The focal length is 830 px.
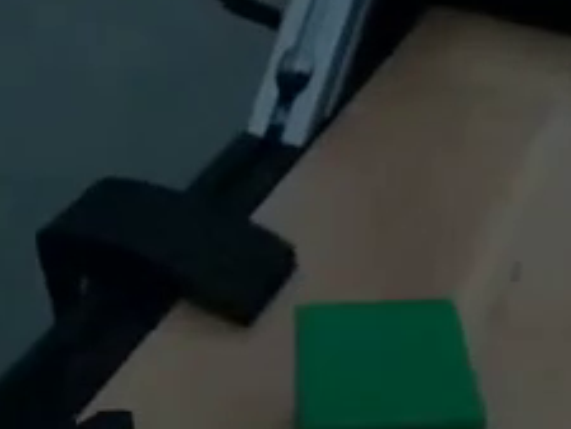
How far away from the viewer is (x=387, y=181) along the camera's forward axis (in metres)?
0.233

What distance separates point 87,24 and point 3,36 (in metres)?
0.180

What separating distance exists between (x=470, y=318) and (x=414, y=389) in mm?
58

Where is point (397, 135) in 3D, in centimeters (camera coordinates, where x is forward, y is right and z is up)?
(25.0, 3.3, 2.3)

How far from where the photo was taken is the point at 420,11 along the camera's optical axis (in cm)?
31.1

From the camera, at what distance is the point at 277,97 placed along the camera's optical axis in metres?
0.248

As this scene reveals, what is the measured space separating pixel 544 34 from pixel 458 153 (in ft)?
0.283

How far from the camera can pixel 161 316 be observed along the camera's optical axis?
190 millimetres

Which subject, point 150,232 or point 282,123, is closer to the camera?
point 150,232

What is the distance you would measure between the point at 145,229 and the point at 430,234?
73 mm

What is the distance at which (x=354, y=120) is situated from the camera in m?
0.256

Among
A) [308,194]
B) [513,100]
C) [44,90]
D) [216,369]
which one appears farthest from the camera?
[44,90]

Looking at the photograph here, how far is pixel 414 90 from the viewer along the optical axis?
0.272m

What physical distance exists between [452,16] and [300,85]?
0.093 meters

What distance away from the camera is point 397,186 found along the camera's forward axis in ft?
0.757

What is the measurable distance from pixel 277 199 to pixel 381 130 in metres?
0.046

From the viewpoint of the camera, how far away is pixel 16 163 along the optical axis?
1.459m

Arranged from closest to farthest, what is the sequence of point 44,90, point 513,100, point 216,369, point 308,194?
1. point 216,369
2. point 308,194
3. point 513,100
4. point 44,90

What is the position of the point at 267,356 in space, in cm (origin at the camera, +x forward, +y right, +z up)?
(18.1, -0.4, -3.2)

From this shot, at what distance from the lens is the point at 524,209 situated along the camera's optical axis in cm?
22.3

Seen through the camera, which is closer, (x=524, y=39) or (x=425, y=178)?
(x=425, y=178)

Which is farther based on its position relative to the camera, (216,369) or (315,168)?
(315,168)

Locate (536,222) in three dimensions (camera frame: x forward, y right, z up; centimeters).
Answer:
(22.0, 6.7, -0.2)
